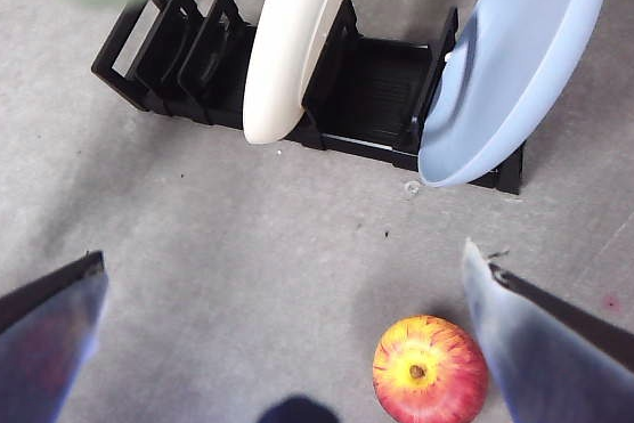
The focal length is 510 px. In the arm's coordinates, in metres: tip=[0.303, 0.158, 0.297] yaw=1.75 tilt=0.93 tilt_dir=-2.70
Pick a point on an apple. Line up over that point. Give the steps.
Apple: at (430, 368)
Going straight down, the gripper lands at: (415, 390)
Gap right in the picture ~ 0.037 m
Gap up in the picture ~ -0.034 m, after correcting for the viewing angle (in raw pixels, the point is above the landing spot)
Picture right, in the arm's axes = (cos(yaw), sin(yaw)) = (cos(1.75), sin(1.75)) = (-0.178, 0.984)
Picture up, in the arm's axes = (-sin(yaw), cos(yaw)) = (-0.984, -0.178)
Move = gap right * picture right + gap up * picture up = 0.037 * (-0.178, 0.984) + (-0.034) * (-0.984, -0.178) = (0.027, 0.042) m
Goal = tip + move = (0.303, 0.158) + (0.027, 0.042) = (0.330, 0.200) m
Length of the move = sqrt(0.027**2 + 0.042**2) = 0.050 m
Lined up to begin with (within 0.02 m)? 0.050 >= 0.02, so no
